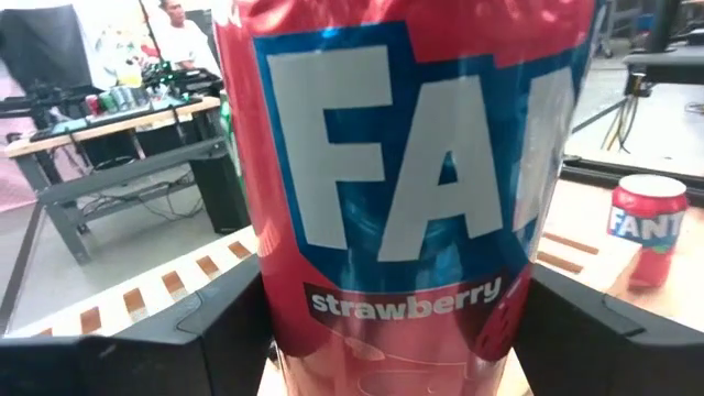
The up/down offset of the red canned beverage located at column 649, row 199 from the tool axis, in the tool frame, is 6.7 centimetres down.
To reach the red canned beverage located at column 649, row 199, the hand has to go right.
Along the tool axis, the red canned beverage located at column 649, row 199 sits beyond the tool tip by 24.7 centimetres.
